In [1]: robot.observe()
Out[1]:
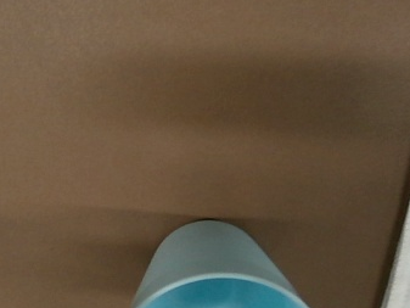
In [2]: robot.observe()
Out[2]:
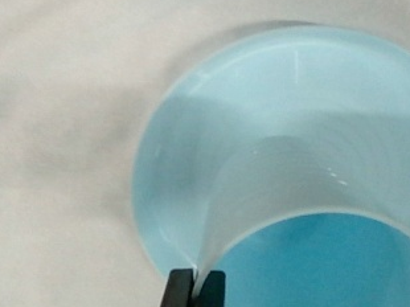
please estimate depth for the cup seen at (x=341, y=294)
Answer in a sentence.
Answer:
In camera coordinates, the cup seen at (x=341, y=294) has a depth of 230 millimeters.
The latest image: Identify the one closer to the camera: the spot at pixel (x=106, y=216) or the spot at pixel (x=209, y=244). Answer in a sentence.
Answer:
The nearer to the camera, of the spot at pixel (x=106, y=216) and the spot at pixel (x=209, y=244), is the spot at pixel (x=209, y=244).
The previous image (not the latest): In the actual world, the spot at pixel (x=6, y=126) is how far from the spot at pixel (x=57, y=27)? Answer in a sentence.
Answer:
distance from the spot at pixel (x=6, y=126) to the spot at pixel (x=57, y=27) is roughly 53 millimeters
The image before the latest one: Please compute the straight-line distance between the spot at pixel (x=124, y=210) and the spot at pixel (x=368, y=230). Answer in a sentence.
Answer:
Going straight from the spot at pixel (x=124, y=210) to the spot at pixel (x=368, y=230) covers 124 millimeters.
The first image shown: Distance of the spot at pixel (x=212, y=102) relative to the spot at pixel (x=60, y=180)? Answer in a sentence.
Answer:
The real-world distance between the spot at pixel (x=60, y=180) and the spot at pixel (x=212, y=102) is approximately 83 millimeters.
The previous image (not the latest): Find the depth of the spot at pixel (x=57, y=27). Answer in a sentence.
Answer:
Relative to the camera, the spot at pixel (x=57, y=27) sits at a depth of 214 millimeters.
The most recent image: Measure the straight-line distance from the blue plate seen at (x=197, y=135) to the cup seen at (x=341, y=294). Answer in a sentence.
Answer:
The straight-line distance between the blue plate seen at (x=197, y=135) and the cup seen at (x=341, y=294) is 110 millimeters.
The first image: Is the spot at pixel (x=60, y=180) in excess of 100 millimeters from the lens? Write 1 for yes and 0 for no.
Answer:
1
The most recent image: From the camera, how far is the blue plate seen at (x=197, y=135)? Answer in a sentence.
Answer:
Along the camera's viewing axis, the blue plate seen at (x=197, y=135) is 280 millimeters out.
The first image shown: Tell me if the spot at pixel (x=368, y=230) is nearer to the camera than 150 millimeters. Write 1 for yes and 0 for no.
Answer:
0
